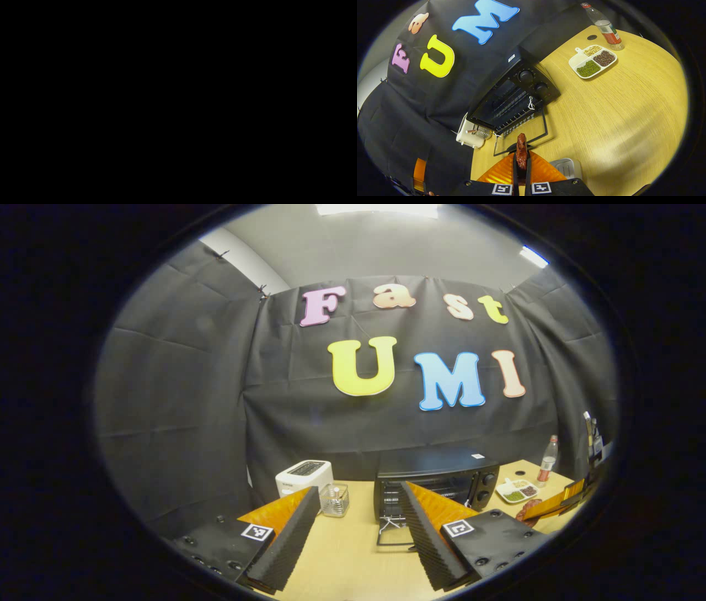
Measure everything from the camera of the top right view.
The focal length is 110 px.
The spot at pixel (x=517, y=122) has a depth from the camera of 400 millimetres.
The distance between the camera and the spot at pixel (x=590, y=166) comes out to 169 millimetres.
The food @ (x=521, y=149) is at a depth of 111 millimetres.
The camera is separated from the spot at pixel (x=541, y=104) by 367 millimetres.
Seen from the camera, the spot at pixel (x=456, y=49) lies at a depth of 519 millimetres.
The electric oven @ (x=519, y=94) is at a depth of 482 millimetres.
